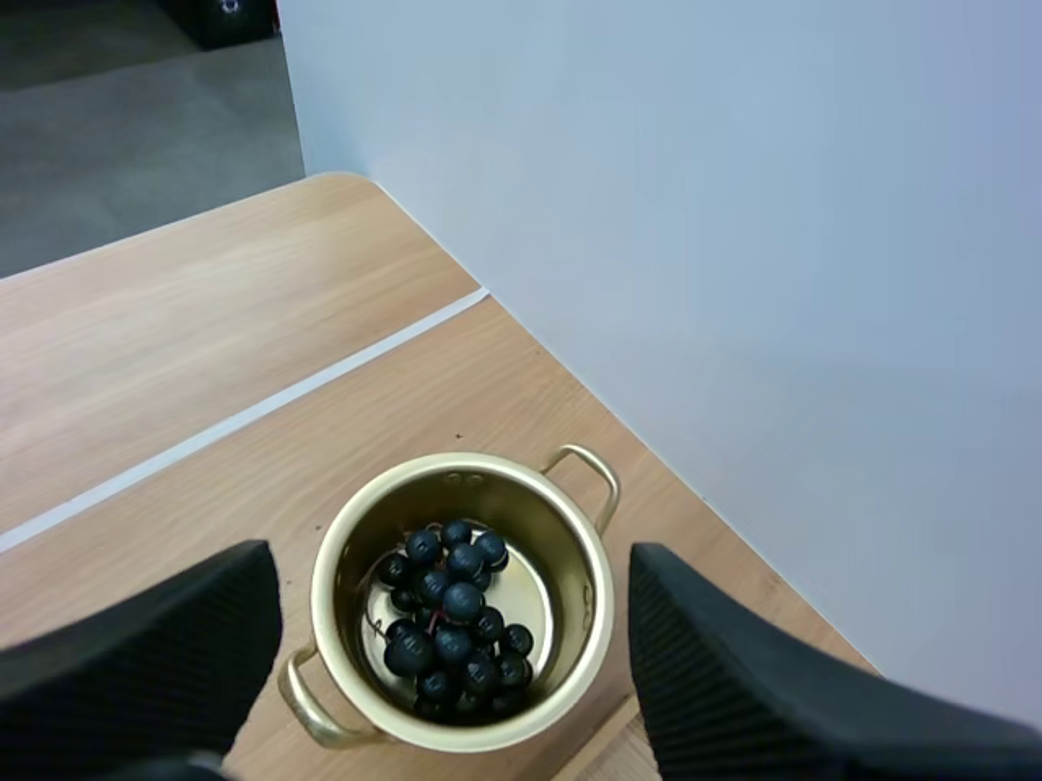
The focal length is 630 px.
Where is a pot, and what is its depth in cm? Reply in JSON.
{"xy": [556, 584], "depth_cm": 40.4}
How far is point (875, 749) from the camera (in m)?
0.053
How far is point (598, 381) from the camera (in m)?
0.516
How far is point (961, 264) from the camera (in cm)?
26.8
